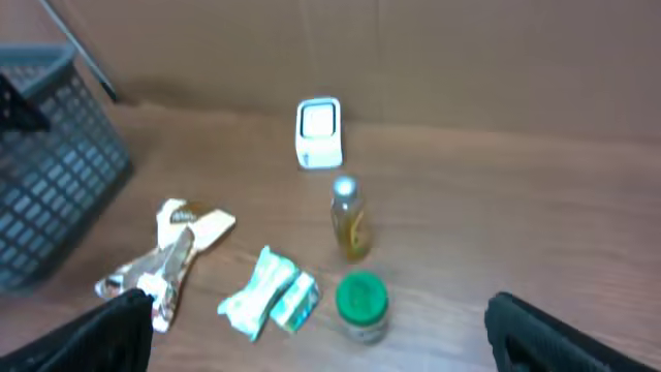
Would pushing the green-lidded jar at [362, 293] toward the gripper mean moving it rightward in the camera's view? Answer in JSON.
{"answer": "no"}

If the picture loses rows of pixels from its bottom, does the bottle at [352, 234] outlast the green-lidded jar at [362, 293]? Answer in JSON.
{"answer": "yes"}

